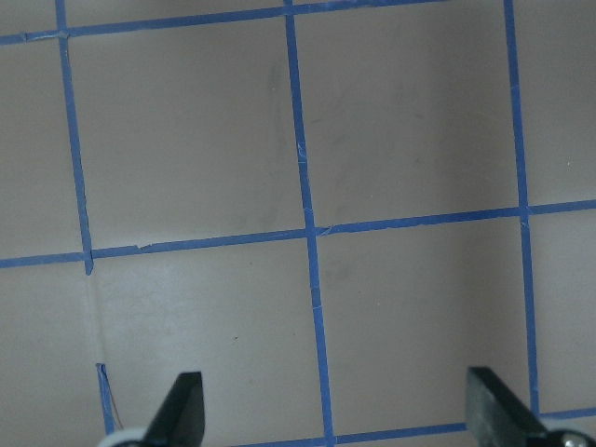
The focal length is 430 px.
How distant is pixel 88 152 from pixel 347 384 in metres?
0.385

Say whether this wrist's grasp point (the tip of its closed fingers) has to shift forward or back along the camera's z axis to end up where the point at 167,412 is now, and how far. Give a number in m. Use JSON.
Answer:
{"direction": "back", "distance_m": 0.041}

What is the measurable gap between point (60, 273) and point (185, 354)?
0.165 metres

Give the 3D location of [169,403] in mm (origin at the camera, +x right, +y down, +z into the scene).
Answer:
(-37, 51, 123)

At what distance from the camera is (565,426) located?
49.7 centimetres

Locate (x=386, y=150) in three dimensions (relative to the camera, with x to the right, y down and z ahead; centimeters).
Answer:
(9.4, -8.0, 47.4)

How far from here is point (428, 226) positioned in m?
0.480

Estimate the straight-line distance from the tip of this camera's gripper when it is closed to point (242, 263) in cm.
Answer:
32.9

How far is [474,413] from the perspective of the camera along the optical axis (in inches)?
5.46

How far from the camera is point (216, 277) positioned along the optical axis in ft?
1.576

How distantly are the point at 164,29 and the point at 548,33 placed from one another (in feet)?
1.365

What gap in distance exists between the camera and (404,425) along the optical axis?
0.494 meters

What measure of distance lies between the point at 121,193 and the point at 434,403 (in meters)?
0.422

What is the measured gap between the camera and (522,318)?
0.488 meters

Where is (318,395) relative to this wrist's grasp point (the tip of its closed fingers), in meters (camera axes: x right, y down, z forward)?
(0.010, 0.137, 0.330)

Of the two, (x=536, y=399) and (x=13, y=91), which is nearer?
(x=13, y=91)

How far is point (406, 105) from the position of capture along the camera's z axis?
47.1cm

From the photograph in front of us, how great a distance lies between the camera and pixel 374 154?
47.4 centimetres

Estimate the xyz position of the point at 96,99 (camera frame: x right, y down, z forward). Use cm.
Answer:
(-21.9, -13.4, 46.6)

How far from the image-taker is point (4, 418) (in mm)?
487

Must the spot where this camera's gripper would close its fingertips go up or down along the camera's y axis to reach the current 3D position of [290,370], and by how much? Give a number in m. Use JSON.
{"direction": "down", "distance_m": 0.108}

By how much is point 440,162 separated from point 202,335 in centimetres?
32.6

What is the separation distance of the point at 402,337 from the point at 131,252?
316mm
